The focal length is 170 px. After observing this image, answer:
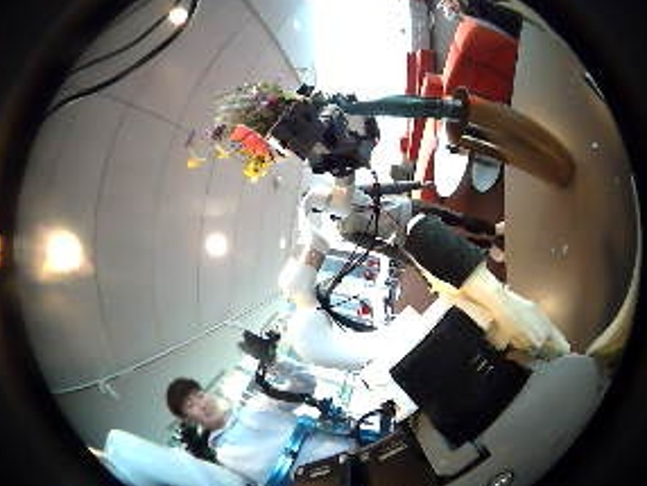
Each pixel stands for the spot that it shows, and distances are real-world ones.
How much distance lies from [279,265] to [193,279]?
1867mm

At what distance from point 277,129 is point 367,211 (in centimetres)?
106.5

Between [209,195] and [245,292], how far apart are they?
5.151ft

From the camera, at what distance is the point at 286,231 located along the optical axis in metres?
3.45

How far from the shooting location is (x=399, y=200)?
1.11 metres

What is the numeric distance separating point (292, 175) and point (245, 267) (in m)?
2.03

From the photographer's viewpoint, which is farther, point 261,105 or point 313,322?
point 313,322

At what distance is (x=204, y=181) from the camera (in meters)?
1.60

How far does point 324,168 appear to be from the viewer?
38.7 cm

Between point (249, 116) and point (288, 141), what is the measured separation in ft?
0.41

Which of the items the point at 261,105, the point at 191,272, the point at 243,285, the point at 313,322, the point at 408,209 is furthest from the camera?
the point at 243,285

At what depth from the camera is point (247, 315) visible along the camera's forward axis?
2601 mm

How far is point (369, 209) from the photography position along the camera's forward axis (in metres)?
1.19

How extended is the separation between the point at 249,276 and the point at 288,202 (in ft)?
5.33

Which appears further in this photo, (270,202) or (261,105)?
(270,202)

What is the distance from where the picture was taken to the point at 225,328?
2.12 m

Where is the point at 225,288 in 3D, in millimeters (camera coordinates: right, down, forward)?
(-1352, 616, 2106)

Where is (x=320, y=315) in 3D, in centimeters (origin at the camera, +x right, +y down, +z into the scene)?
(-0.8, 15.6, 35.1)

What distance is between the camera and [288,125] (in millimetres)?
199

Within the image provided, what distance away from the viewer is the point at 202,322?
5.739ft

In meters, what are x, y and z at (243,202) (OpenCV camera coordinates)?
(-1.124, -0.570, 2.228)

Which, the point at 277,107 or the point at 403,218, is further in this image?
the point at 403,218

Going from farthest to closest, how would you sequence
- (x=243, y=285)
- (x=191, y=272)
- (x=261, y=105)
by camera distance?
(x=243, y=285) → (x=191, y=272) → (x=261, y=105)
